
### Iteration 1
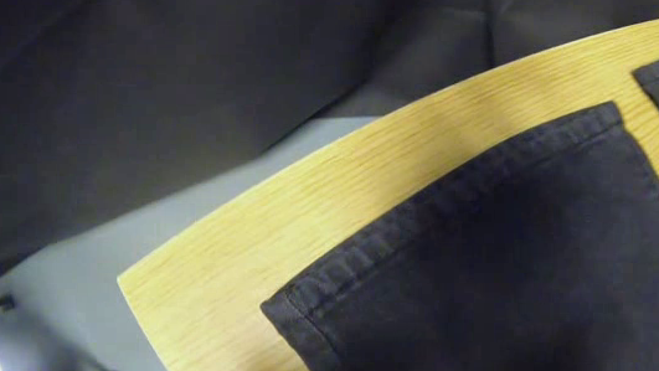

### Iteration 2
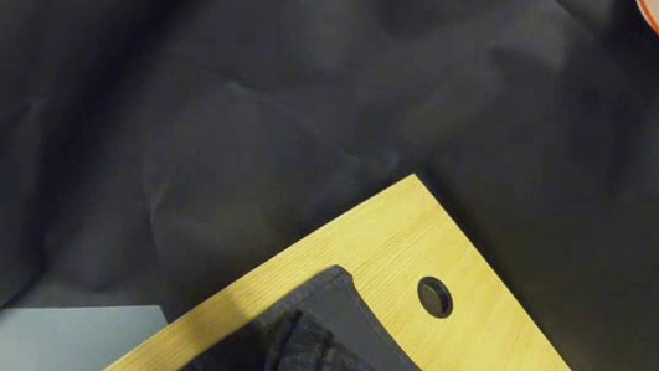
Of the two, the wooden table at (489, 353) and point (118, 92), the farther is point (118, 92).
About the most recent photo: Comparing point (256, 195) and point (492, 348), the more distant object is point (256, 195).
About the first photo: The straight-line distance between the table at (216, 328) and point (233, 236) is 53 mm.
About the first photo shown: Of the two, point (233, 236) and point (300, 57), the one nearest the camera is point (233, 236).
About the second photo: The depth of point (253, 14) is 505 mm.
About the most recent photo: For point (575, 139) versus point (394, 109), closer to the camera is point (575, 139).
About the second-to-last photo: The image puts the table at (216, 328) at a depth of 182 mm.
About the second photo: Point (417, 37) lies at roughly 510 mm from the camera.
